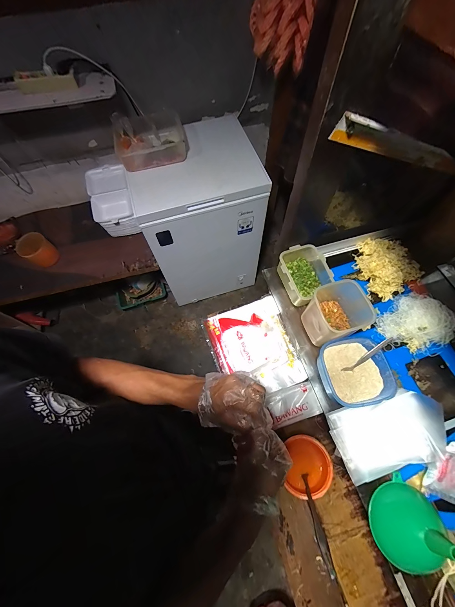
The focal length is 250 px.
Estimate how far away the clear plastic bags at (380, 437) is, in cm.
43.5
